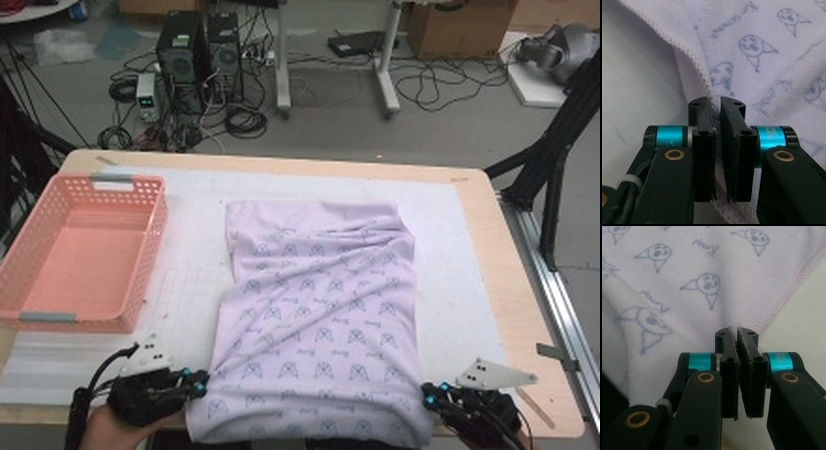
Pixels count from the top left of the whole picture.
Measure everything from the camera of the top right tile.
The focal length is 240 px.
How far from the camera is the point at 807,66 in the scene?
15.9 cm

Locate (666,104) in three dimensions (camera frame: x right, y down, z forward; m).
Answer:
(-0.027, -0.004, 0.130)

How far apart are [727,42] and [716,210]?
10.0cm

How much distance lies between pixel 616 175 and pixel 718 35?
4.13 inches

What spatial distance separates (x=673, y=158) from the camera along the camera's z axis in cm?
6.8

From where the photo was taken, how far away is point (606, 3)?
15.0 cm

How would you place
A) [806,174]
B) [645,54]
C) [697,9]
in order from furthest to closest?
[697,9], [645,54], [806,174]

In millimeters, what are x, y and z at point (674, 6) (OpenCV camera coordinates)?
(-25, -66, 143)

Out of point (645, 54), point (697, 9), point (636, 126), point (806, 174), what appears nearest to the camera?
point (806, 174)

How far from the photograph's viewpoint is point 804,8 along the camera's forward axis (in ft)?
0.65

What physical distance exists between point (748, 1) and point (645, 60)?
0.315 ft

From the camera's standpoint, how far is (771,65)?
0.513 feet

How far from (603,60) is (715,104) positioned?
0.07m

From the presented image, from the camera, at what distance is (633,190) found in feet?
0.20

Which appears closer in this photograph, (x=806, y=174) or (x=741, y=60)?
(x=806, y=174)

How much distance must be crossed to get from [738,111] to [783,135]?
18 millimetres

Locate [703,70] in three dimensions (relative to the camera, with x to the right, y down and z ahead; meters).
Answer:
(-0.005, -0.020, 0.110)

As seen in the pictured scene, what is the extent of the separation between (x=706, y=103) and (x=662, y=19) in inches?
2.41

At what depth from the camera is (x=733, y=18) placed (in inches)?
6.58

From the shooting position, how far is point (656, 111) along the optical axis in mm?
126

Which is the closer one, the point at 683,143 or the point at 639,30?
the point at 683,143

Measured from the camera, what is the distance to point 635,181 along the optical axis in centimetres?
6.5

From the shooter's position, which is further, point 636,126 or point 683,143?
point 636,126
